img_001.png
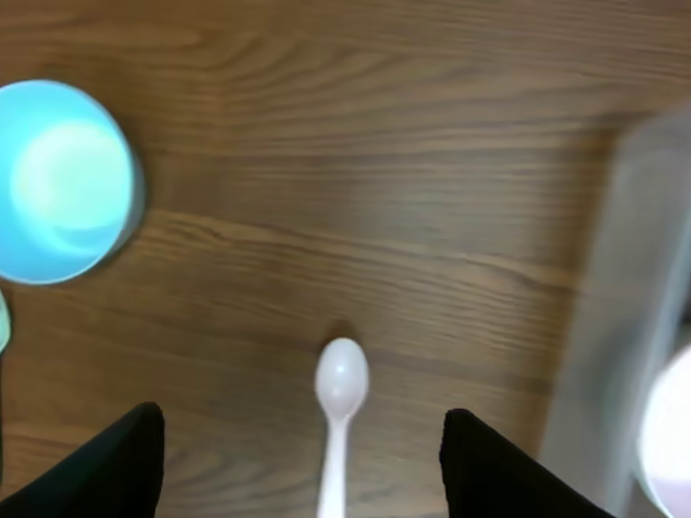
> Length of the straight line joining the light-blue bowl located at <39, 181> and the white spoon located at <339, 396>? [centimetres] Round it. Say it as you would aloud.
twenty-five centimetres
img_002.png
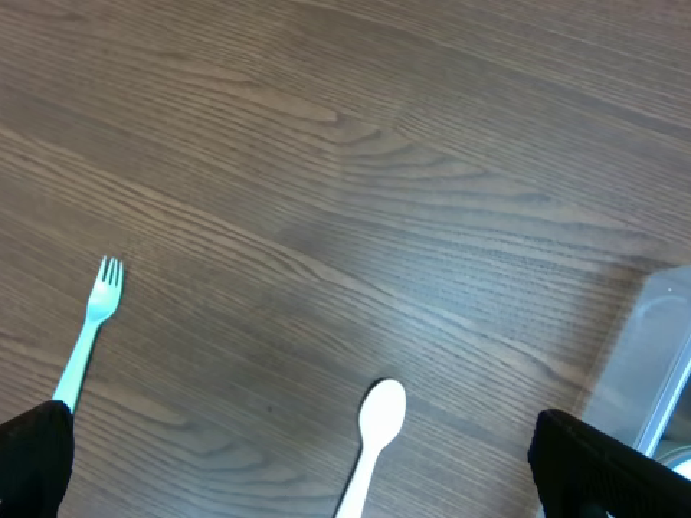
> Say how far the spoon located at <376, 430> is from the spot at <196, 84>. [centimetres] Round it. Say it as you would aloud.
thirty-three centimetres
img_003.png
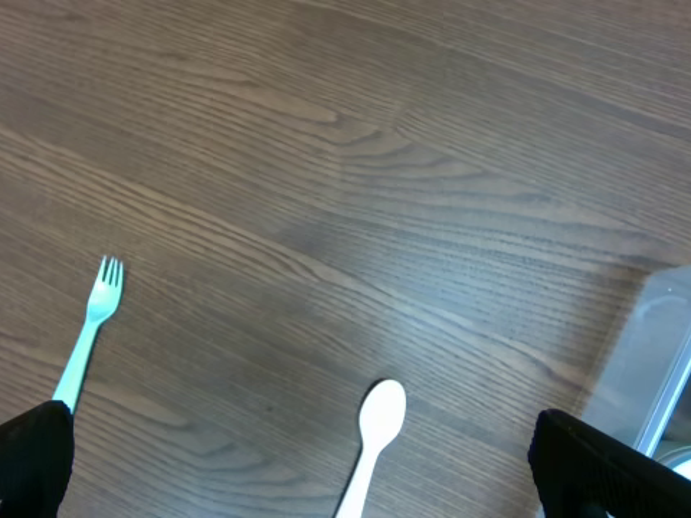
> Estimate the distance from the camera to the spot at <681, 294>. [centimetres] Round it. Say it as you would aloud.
thirty-eight centimetres
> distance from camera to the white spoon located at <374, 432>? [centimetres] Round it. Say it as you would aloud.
thirty-six centimetres
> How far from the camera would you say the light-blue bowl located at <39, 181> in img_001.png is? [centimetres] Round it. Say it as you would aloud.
thirty centimetres
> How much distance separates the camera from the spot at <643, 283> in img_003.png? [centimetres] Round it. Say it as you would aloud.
thirty-eight centimetres
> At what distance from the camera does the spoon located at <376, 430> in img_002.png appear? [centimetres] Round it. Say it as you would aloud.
thirty-six centimetres
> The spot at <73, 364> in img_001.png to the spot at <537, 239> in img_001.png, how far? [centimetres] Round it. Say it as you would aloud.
thirty-two centimetres
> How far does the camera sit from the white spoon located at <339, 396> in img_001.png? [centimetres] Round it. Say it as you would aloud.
thirty centimetres
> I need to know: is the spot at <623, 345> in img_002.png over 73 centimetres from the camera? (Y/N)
N
